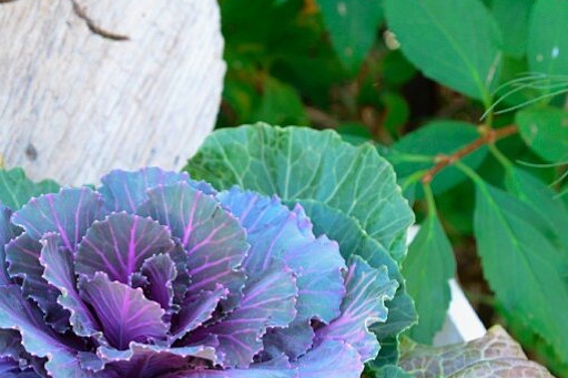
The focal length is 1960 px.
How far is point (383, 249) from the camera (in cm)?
82.7
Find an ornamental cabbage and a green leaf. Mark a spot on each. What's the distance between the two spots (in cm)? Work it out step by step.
Ornamental cabbage: pixel (141, 326), depth: about 76.6 cm
Green leaf: pixel (311, 175), depth: about 88.0 cm
Gap across the image: about 10.4 cm
Depth gap = 88.0 - 76.6 = 11.4 cm
Total distance = sqrt(gap across the image^2 + depth gap^2) = sqrt(10.4^2 + 11.4^2) = 15.4 cm
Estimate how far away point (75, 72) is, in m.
0.965
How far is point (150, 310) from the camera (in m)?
0.758
